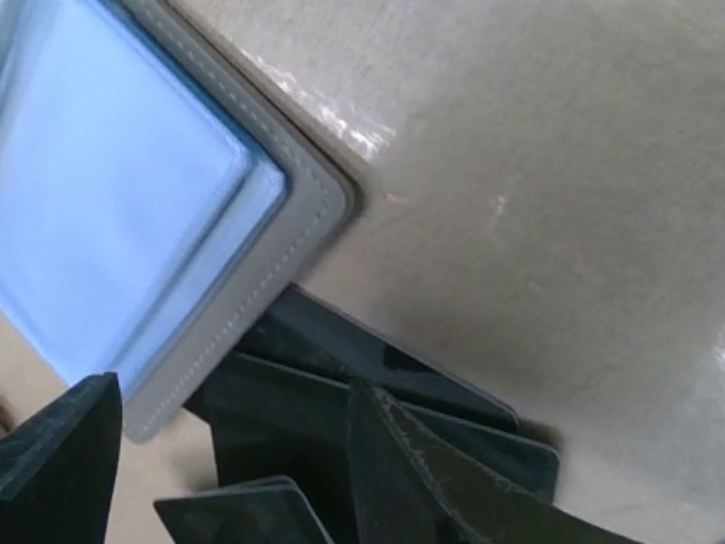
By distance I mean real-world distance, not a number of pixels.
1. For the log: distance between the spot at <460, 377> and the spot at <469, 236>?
3.1 centimeters
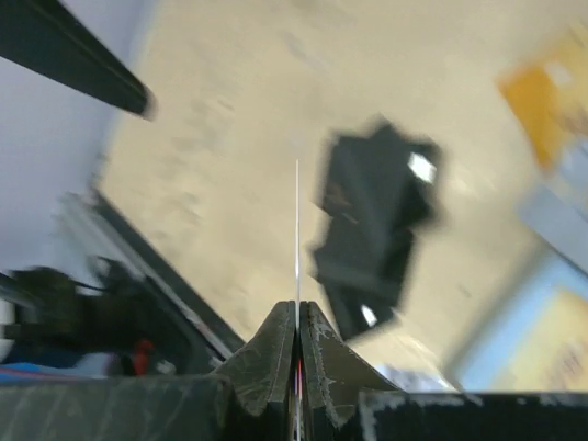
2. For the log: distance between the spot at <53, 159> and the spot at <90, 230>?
12.5 centimeters
